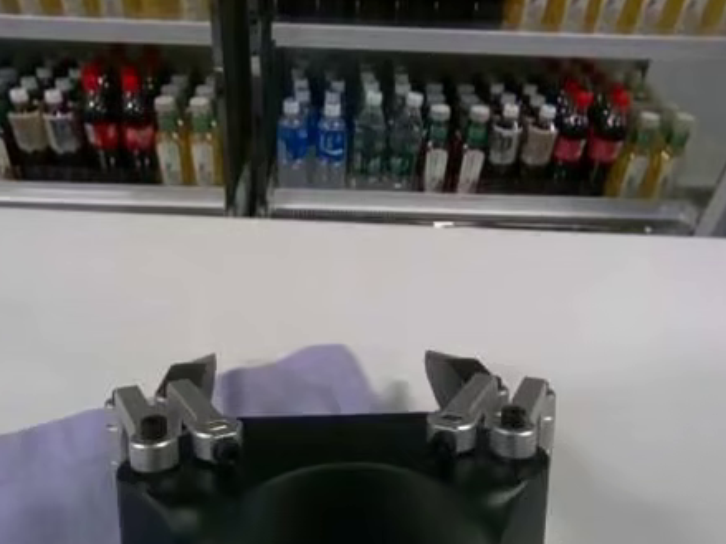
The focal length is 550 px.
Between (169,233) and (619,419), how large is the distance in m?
0.243

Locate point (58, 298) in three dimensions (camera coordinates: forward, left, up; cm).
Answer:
(26.0, 14.9, -1.3)

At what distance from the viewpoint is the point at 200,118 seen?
1.091 meters

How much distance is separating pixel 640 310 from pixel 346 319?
0.152 m

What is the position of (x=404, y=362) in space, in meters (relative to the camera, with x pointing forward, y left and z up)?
(0.244, -0.018, -0.040)

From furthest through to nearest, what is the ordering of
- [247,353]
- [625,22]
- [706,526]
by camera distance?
[625,22] > [247,353] > [706,526]

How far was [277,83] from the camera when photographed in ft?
3.755

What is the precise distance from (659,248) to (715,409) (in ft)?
0.402

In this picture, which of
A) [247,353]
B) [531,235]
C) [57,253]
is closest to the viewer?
[247,353]

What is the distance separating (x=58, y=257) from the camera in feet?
0.933

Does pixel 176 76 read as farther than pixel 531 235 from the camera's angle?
Yes

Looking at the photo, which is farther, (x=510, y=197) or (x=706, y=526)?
(x=510, y=197)

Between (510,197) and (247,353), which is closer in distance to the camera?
(247,353)

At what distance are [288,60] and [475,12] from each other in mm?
428

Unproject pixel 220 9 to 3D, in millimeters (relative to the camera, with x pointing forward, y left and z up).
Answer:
(888, 232, 428)

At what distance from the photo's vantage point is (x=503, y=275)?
0.300 m

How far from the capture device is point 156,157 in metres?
1.139

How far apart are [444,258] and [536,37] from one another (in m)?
0.862

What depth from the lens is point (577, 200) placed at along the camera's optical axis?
3.817 feet

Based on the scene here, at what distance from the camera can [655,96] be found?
1234 millimetres

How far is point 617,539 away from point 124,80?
114.9 centimetres

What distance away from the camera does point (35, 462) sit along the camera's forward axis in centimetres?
18.8

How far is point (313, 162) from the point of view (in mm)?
1147
